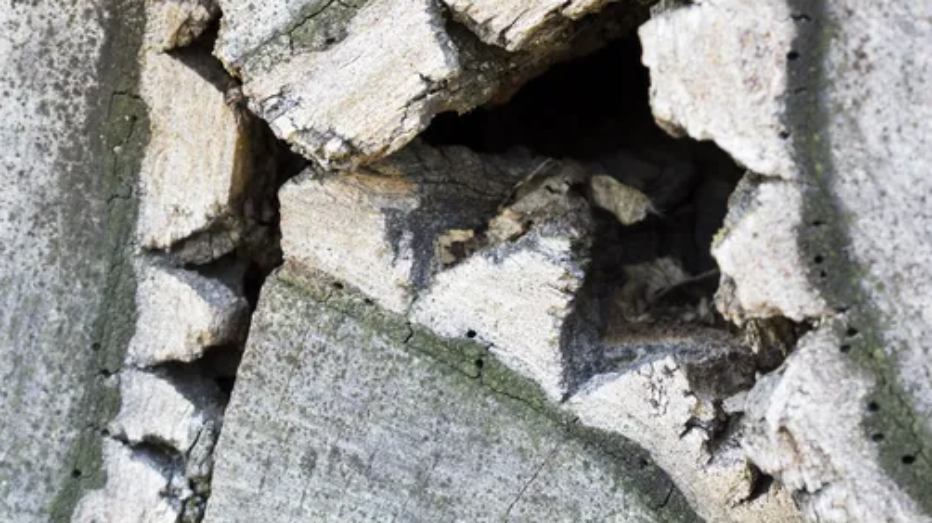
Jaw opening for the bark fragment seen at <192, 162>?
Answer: 2.0 centimetres wide.
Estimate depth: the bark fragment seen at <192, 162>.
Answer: The depth is 34.9 centimetres.
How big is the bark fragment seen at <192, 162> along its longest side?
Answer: Around 3.7 centimetres, longest side.
